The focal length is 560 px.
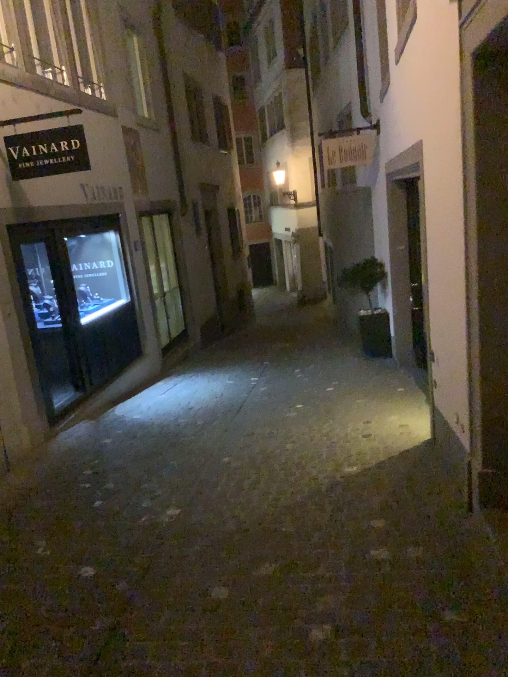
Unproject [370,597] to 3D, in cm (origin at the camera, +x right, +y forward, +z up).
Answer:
(52, 250, -118)

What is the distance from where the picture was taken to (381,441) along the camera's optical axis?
434cm

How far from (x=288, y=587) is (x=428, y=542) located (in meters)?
0.79

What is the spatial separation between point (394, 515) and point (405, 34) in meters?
3.48

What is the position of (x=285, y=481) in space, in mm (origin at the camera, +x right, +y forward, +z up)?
(229, 3932, -1047)

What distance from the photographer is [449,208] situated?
2.99 m

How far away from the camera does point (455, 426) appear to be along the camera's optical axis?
334cm

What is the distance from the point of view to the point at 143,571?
116 inches

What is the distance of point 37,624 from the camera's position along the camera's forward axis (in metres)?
2.54

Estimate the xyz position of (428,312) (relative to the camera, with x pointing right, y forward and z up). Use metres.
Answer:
(1.22, 3.91, 0.13)

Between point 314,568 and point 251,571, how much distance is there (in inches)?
12.5

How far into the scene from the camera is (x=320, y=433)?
186 inches

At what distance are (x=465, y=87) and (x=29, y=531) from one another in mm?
3430

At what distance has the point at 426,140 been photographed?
11.3ft

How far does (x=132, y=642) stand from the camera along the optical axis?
7.89 feet

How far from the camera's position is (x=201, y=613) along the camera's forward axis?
2.54 meters

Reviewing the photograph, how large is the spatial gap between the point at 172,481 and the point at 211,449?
0.68 m

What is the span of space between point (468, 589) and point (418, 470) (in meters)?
1.29
